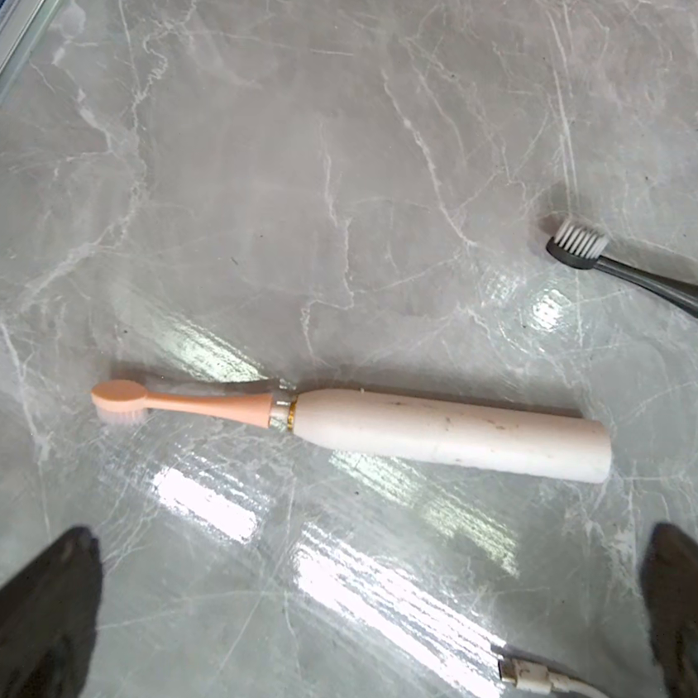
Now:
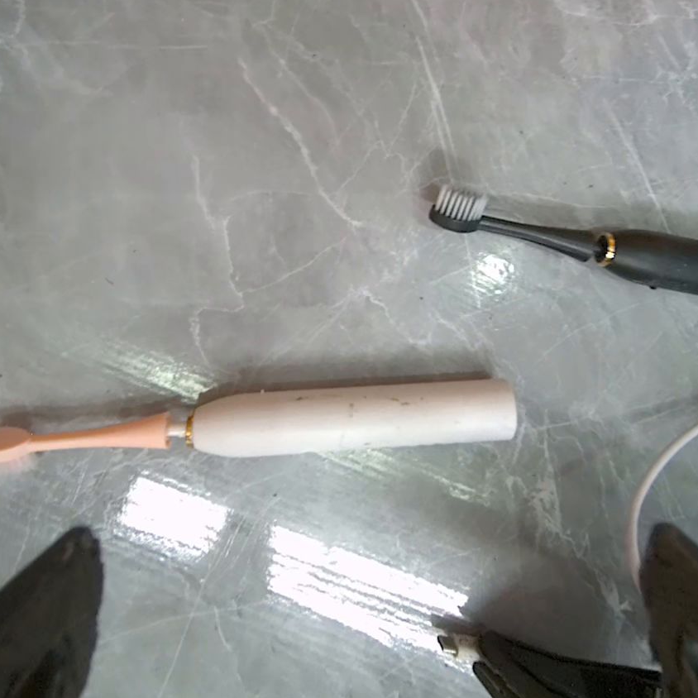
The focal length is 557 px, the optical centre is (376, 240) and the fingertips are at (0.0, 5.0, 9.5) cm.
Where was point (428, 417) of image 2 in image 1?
[522, 445]
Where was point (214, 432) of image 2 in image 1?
[313, 420]
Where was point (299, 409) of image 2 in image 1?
[397, 414]
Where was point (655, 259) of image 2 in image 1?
out of view
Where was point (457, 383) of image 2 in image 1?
[553, 417]
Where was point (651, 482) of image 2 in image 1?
out of view
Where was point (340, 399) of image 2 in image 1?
[437, 411]
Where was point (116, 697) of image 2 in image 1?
[182, 657]
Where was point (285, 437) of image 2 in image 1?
[380, 438]
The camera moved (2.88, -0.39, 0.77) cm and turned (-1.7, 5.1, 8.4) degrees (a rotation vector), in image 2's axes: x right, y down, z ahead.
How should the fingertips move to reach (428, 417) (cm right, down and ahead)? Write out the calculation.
Match in image 1: (522, 445)
Lens distortion: small
Corrected for the turn = (522, 445) rotated by (1.7, -5.1, -8.4) degrees = (495, 403)
Disparity in x = 495 - 428 = 67 px
Pixels from centre = 495 - 376 = 119 px
Depth = (focal length × move right - pixels from centre × move ahead) / disparity = (557 × 2.88 - 119 × 0.77) / 67 = (1604.16 - 91.63) / 67 = 1512.53 / 67 = 22.6 cm
Right of the camera ≈ 2.1 cm
Down from the camera ≈ 6.7 cm
From the fingertips = (right, down, depth) - fingertips = (2.1, 6.7, 22.6) - (0.0, 5.0, 9.5) = (2.1, 1.7, 13.1) cm
Between the fingers? no
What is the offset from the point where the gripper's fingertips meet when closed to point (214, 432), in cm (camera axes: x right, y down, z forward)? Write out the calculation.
Match in image 1: (313, 420)
Lens distortion: small
Corrected for the turn = (313, 420) rotated by (1.7, -5.1, -8.4) degrees = (289, 415)
Disparity in x = 289 - 214 = 75 px
Pixels from centre = 289 - 376 = -87 px
Depth = (focal length × move right - pixels from centre × move ahead) / disparity = (557 × 2.88 - (-87) × 0.77) / 75 = (1604.16 - (-66.99)) / 75 = 1671.15 / 75 = 22.3 cm
Right of the camera ≈ -6.5 cm
Down from the camera ≈ 7.2 cm
From the fingertips = (right, down, depth) - fingertips = (-6.5, 7.2, 22.3) - (0.0, 5.0, 9.5) = (-6.5, 2.2, 12.8) cm
Between the fingers? no
